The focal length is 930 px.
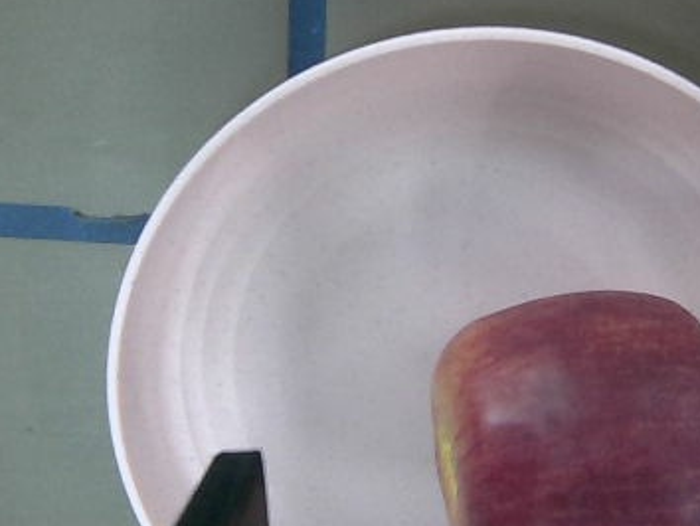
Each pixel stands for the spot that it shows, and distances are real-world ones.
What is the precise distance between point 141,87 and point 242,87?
0.089 ft

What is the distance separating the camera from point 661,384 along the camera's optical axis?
190 mm

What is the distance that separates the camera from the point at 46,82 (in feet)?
0.855

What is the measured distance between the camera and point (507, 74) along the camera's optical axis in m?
0.227

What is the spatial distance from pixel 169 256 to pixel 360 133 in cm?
5.9

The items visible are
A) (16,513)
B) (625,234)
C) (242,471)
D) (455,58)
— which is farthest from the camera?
(16,513)

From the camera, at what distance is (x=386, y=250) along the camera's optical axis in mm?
256

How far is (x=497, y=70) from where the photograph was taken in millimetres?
227

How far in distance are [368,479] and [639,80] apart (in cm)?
13.8

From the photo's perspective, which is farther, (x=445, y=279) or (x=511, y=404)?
(x=445, y=279)

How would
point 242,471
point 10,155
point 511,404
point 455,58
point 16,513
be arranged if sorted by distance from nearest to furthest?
point 242,471
point 511,404
point 455,58
point 10,155
point 16,513

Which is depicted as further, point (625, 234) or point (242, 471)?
point (625, 234)

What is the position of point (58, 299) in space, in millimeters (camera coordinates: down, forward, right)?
(10, 277, -82)

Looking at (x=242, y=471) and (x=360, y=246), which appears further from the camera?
(x=360, y=246)

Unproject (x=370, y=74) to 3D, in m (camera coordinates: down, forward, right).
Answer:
(-0.046, 0.226, 0.005)

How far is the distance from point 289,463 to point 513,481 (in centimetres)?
9.8

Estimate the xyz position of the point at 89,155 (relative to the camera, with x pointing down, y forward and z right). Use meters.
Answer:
(-0.030, 0.264, -0.070)

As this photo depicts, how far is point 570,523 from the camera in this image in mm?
188

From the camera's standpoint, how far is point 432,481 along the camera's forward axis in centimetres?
27.1

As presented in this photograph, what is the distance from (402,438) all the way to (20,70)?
0.476 ft

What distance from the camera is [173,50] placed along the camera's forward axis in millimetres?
254

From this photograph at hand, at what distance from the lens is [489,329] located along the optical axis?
0.216m

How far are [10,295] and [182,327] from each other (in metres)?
0.054
